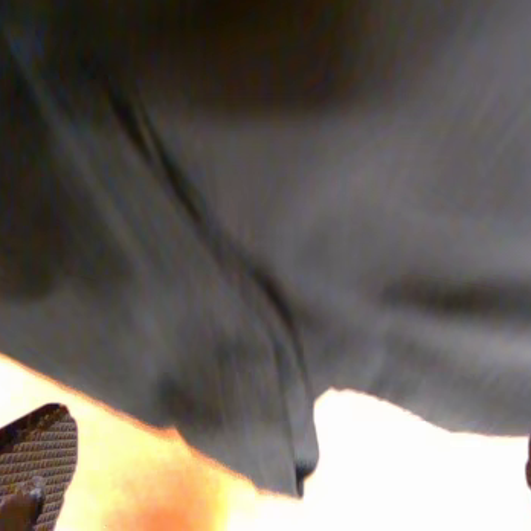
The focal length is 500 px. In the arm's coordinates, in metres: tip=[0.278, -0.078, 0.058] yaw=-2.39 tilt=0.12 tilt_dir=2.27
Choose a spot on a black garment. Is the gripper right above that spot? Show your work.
Black garment: at (481, 156)
Spot straight below the gripper: (305, 243)
Gap right in the picture ≈ 0.048 m
Gap up in the picture ≈ 0.031 m
Picture right, in the arm's axes = (cos(yaw), sin(yaw)) = (cos(-2.39), sin(-2.39)) = (-0.731, -0.683)
Picture up, in the arm's axes = (-sin(yaw), cos(yaw)) = (0.683, -0.731)
Move = gap right × picture right + gap up × picture up = 0.048 × (-0.731, -0.683) + 0.031 × (0.683, -0.731) = (-0.014, -0.055) m
Goal = tip + move = (0.278, -0.078) + (-0.014, -0.055) = (0.264, -0.133) m
Length of the move = √((-0.014)² + (-0.055)²) = 0.057 m
Lined up (within 0.02 m)? 0.057 ≥ 0.02, so no
